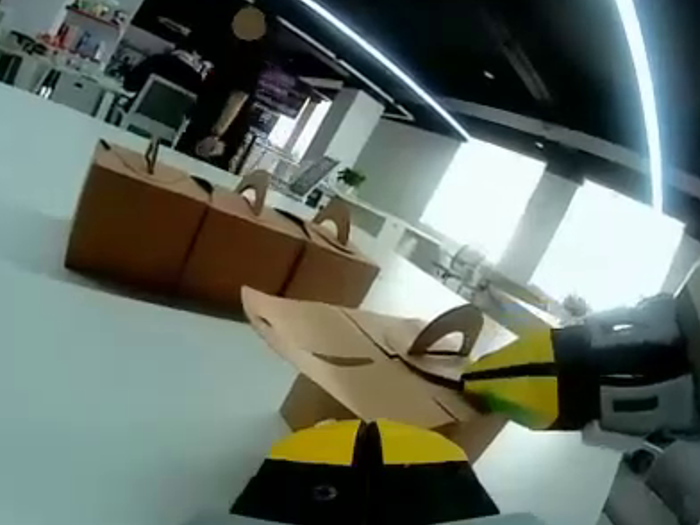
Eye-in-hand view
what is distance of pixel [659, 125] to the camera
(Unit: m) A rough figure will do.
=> It's roughly 2.0 meters from the lens.
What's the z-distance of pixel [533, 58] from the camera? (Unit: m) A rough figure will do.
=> About 2.8 meters.
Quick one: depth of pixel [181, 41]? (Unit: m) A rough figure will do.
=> The depth is 4.7 meters.
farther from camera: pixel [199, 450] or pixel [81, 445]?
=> Pixel [199, 450] is the more distant one.
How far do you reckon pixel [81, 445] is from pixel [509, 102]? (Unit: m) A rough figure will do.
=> roughly 4.7 meters
